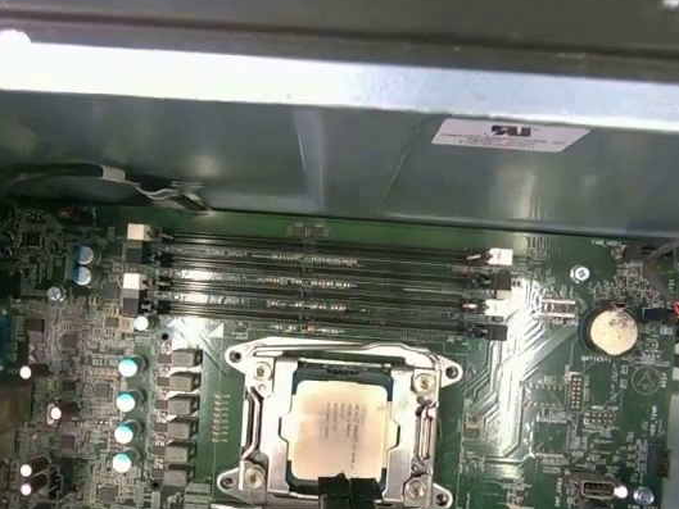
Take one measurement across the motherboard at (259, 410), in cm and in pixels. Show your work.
Physical span ~ 28.5 cm
Opposite edges: (30, 404), (667, 421)
Span in pixels = sqrt((667 - 30)**2 + (421 - 404)**2) = 637 px
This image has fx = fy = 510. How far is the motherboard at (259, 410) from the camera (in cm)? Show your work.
Distance = focal length * physical span / span in pixels = 510 * 28.5 / 637 = 22.8 cm
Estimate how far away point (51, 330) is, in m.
0.229
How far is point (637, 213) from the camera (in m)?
0.178
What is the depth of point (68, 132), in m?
0.136
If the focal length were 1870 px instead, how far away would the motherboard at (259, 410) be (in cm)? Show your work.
Distance = focal length * physical span / span in pixels = 1870 * 28.5 / 637 = 83.7 cm
